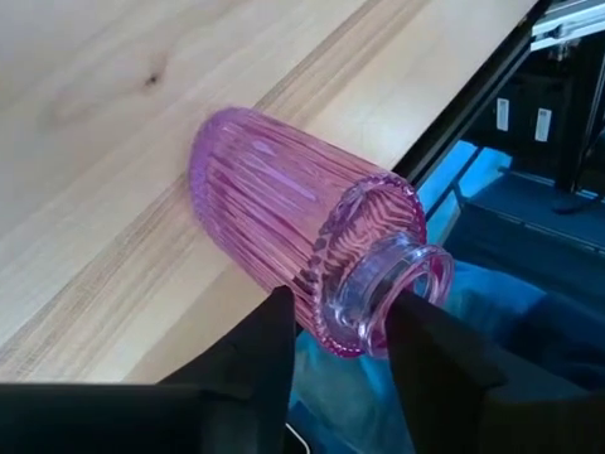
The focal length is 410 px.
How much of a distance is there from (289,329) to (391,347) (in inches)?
1.12

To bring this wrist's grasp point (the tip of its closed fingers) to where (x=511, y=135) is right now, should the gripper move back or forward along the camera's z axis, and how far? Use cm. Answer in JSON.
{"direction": "forward", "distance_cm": 38.4}

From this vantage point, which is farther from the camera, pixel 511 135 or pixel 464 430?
pixel 511 135

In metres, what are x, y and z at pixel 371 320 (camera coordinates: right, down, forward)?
(0.016, 0.022, 0.096)

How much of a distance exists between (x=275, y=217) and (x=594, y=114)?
18.22 inches

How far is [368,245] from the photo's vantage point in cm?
10.0

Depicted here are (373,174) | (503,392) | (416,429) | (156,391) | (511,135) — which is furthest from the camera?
(511,135)

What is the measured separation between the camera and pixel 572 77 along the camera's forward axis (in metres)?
0.411

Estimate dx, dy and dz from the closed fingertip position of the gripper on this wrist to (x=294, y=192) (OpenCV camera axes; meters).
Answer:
(-0.012, -0.029, -0.003)

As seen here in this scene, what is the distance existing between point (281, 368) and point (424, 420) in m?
0.030

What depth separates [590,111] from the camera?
42.2cm

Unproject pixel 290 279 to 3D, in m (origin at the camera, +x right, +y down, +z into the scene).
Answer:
(-0.003, 0.013, 0.101)

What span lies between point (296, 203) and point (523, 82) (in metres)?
0.444

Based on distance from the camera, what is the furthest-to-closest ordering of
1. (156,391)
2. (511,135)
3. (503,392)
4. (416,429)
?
(511,135) > (416,429) > (503,392) > (156,391)

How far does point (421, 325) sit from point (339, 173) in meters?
0.044

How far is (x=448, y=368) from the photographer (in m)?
0.069

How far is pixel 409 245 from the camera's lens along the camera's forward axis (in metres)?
0.102

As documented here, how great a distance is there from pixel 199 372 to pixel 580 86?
1.603ft

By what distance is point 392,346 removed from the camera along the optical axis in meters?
0.095

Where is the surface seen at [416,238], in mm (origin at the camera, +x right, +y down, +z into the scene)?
(30, 3, 106)

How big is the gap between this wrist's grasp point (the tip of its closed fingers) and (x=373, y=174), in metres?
0.035

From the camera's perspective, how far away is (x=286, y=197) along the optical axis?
4.21 inches

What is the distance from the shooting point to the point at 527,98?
0.453 meters

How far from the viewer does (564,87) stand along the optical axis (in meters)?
0.422

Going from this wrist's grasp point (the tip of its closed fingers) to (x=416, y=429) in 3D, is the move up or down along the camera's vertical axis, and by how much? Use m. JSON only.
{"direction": "down", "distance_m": 0.021}

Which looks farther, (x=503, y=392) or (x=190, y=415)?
(x=503, y=392)

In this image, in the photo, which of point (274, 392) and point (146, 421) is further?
point (274, 392)
